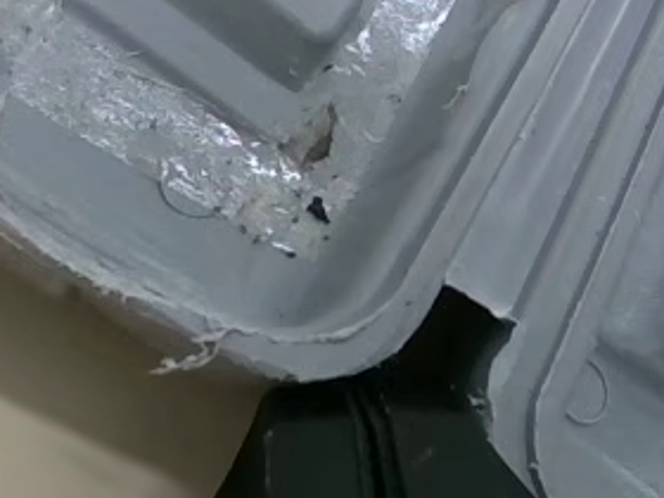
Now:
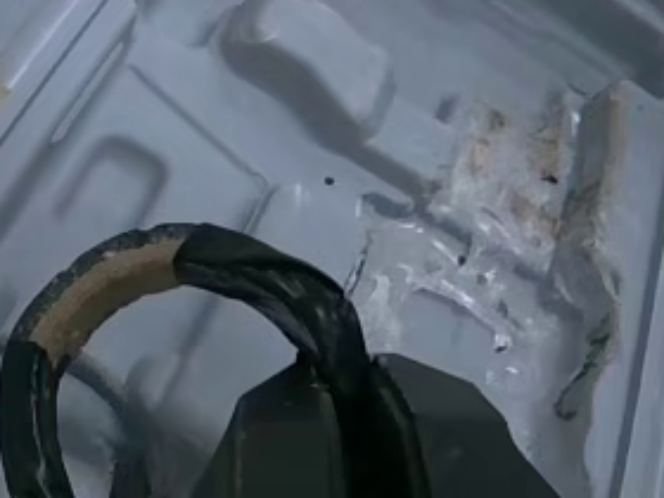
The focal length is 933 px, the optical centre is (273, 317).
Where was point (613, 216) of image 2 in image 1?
out of view
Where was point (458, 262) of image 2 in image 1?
out of view
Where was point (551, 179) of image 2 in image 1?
out of view
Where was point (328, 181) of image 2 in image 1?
out of view
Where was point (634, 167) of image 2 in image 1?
out of view
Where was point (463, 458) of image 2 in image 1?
on the gripper
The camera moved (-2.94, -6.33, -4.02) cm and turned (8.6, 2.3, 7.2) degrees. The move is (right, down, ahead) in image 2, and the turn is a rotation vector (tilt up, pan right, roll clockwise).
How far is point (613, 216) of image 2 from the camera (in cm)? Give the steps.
Match in image 1: out of view, so can't triangulate
Estimated depth ≈ 18.6 cm
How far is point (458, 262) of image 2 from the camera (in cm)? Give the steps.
Match in image 1: out of view, so can't triangulate
Estimated depth ≈ 18.0 cm
